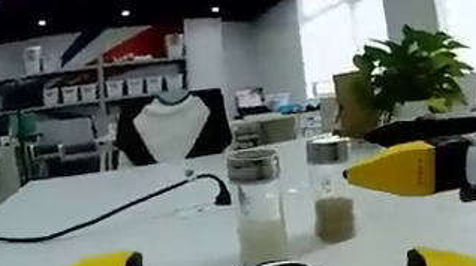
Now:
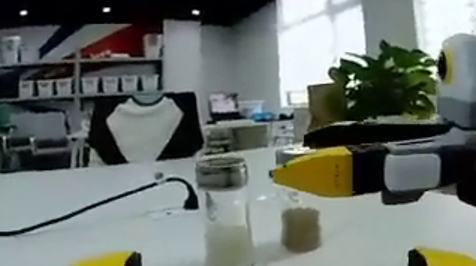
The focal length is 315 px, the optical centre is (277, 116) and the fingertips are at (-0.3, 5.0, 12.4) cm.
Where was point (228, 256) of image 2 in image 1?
[262, 250]
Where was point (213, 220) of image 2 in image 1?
[245, 214]
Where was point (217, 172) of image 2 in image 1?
[249, 165]
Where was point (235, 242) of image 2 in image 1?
[269, 236]
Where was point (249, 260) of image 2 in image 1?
[283, 253]
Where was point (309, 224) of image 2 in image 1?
[342, 214]
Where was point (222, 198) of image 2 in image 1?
[254, 191]
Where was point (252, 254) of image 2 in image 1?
[286, 247]
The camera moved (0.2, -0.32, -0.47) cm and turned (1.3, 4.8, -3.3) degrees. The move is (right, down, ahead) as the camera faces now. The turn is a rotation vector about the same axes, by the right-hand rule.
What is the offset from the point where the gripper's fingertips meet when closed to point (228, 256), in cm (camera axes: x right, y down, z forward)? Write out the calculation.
In image 1: (262, 250)
Lens distortion: too large to triangulate
Estimated depth ≈ 30.1 cm
Right of the camera ≈ -5.1 cm
Down from the camera ≈ 14.5 cm
Offset = (right, down, depth) − fingertips = (-5.1, 14.5, 30.1) − (-0.3, 5.0, 12.4) = (-4.8, 9.5, 17.7) cm
Would the fingertips close on that exact spot? no
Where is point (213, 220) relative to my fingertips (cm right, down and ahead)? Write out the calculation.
In image 1: (245, 214)
Lens distortion: small
Without the rotation = (245, 214) rotated by (-1.3, -4.8, 3.3) degrees = (212, 220)
Parallax in x = 212 − 213 = -1 px, too small to triangulate
Estimated depth ≈ 30.0 cm
Right of the camera ≈ -6.5 cm
Down from the camera ≈ 10.5 cm
Offset = (right, down, depth) − fingertips = (-6.5, 10.5, 30.0) − (-0.3, 5.0, 12.4) = (-6.2, 5.5, 17.6) cm
Would the fingertips close on that exact spot? no
